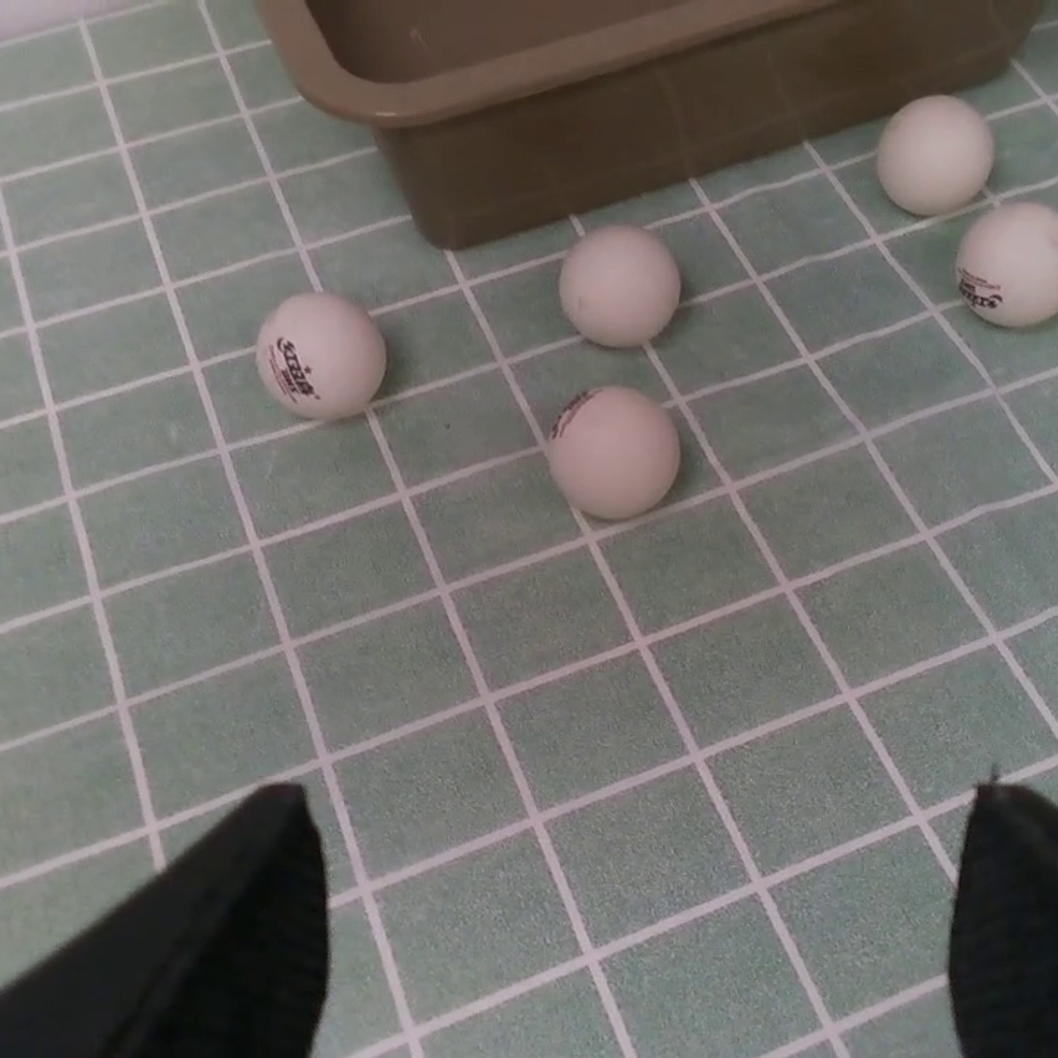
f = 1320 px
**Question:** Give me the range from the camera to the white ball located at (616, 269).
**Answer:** Looks like 42.3 centimetres.

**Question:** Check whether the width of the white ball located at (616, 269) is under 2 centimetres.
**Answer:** Nope.

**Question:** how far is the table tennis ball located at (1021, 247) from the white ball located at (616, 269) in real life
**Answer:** About 13.0 centimetres apart.

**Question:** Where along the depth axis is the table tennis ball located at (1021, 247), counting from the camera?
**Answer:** About 42.5 centimetres.

